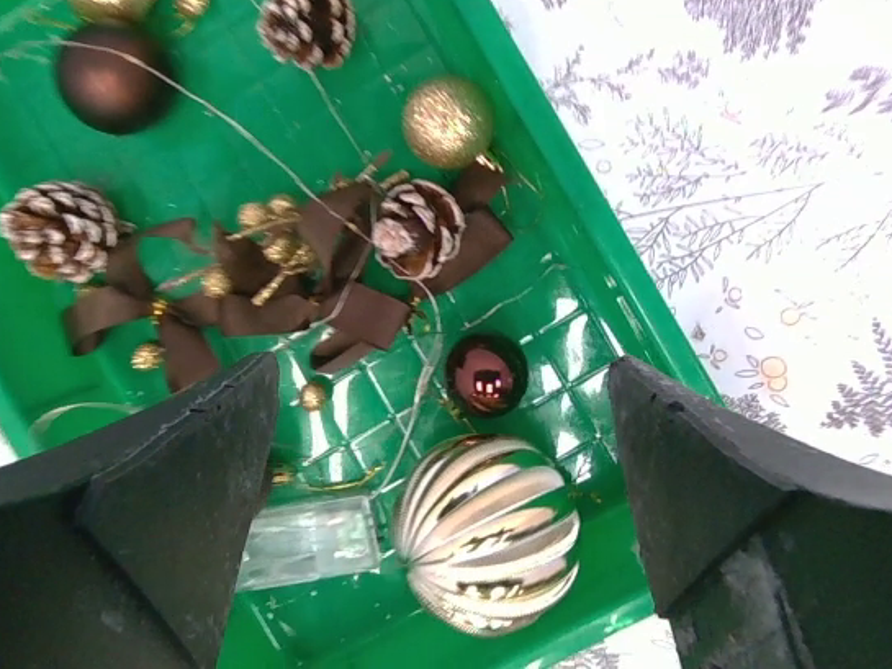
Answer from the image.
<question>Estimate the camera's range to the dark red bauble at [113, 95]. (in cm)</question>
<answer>25.8</answer>
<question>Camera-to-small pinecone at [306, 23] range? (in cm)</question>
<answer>25.5</answer>
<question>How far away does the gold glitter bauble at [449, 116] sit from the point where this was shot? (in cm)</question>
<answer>25.1</answer>
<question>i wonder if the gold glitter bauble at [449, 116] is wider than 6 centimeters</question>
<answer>no</answer>
